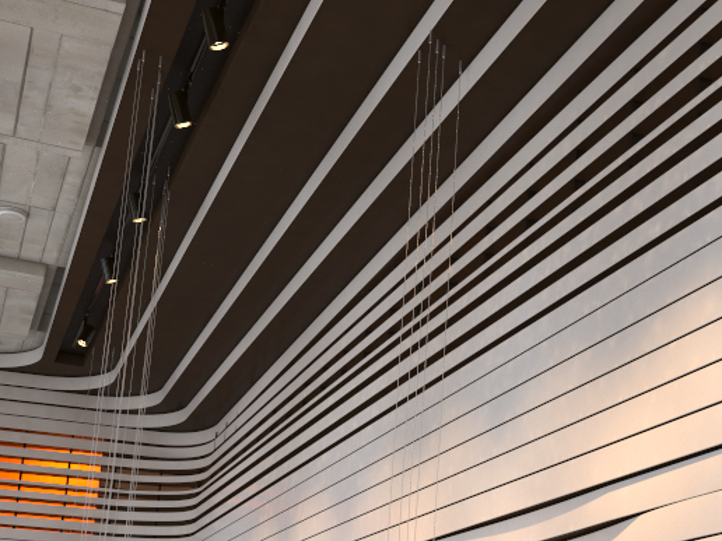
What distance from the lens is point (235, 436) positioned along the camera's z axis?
46.7 feet

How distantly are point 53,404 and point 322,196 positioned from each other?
7933mm

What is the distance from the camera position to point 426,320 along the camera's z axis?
28.5ft

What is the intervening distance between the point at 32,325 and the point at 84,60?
6718mm

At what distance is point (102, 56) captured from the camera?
28.5ft

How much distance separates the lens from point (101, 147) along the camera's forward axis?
1029 cm

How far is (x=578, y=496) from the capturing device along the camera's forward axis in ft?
19.7

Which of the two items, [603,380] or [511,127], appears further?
[511,127]

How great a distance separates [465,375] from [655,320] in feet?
7.15

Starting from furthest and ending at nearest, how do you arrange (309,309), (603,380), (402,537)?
1. (309,309)
2. (402,537)
3. (603,380)

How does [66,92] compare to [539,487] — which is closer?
[539,487]

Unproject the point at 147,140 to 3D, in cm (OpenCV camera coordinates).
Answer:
(-167, -100, 997)

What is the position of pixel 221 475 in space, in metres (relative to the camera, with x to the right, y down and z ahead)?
(-1.64, 2.41, 14.34)

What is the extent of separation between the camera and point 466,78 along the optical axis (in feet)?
24.9

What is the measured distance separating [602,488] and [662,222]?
49.9 inches

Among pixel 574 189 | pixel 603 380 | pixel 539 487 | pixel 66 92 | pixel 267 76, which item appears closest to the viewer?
pixel 603 380

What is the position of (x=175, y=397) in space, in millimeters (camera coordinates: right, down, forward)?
(-2309, 1585, 15349)

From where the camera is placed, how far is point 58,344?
14821mm

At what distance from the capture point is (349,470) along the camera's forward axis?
9468 millimetres

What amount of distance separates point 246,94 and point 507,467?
3529 mm

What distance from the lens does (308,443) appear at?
10905mm

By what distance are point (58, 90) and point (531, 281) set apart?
13.3ft

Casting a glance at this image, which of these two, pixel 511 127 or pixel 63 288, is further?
pixel 63 288
